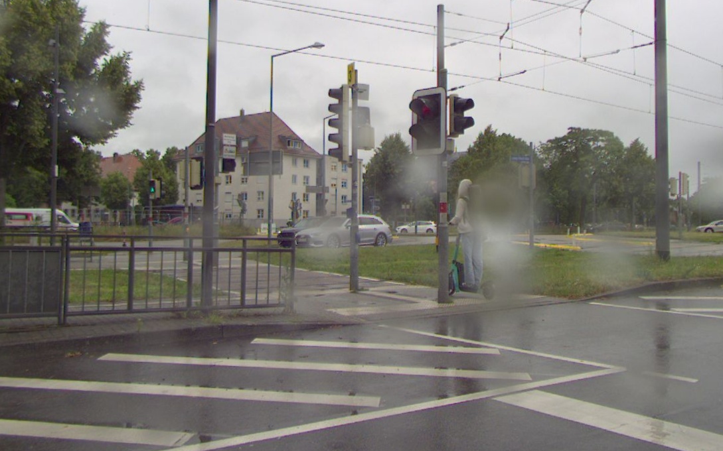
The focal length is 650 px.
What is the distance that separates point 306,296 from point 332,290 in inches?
43.9

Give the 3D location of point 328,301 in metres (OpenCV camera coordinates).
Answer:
(-0.49, 1.06, 9.52)

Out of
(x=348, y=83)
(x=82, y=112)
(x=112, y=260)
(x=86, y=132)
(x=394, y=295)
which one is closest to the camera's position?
(x=394, y=295)

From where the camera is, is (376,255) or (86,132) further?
(86,132)

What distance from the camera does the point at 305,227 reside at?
26.1 metres

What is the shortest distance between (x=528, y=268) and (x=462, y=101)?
19.6ft

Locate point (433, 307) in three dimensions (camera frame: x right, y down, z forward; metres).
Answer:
(1.01, 1.12, 9.38)

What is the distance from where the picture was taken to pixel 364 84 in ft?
41.4

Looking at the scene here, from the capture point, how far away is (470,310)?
10.8m

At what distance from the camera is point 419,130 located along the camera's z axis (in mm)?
10069

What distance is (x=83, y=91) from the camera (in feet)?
96.2

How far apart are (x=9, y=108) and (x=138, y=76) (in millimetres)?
5735

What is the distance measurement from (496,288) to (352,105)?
4289 mm

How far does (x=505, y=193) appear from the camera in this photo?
78786 mm

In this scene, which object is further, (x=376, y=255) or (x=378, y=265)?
(x=376, y=255)

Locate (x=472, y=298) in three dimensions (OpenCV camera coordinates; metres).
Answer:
(1.69, 1.08, 10.18)

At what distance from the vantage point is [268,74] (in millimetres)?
33461

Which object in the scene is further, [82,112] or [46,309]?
[82,112]

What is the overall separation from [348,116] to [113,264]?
7293 mm

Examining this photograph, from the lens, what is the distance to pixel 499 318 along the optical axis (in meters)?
10.5

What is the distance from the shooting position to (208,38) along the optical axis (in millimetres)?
7931

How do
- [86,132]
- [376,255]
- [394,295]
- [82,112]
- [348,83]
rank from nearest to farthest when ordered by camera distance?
1. [394,295]
2. [348,83]
3. [376,255]
4. [86,132]
5. [82,112]

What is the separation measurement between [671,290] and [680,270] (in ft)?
5.40
